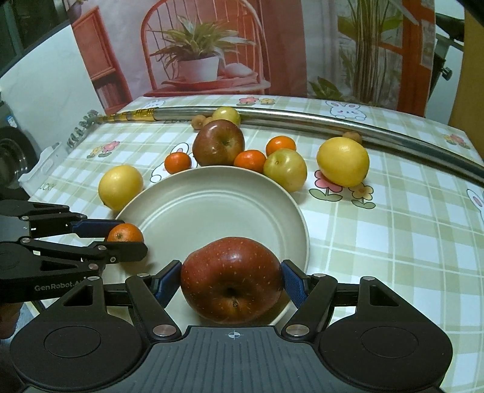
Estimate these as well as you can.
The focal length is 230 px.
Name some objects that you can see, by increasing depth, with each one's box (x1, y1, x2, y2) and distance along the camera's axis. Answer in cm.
- yellow lemon: [316, 137, 369, 187], 21.3 cm
- yellow-green round fruit: [263, 148, 307, 193], 22.4 cm
- yellow lemon: [98, 165, 143, 212], 24.5 cm
- white plate: [103, 166, 309, 332], 25.0 cm
- brown kiwi: [342, 131, 362, 145], 26.8 cm
- yellow-green round fruit: [211, 106, 241, 126], 32.2 cm
- brown kiwi: [191, 115, 206, 130], 36.8 cm

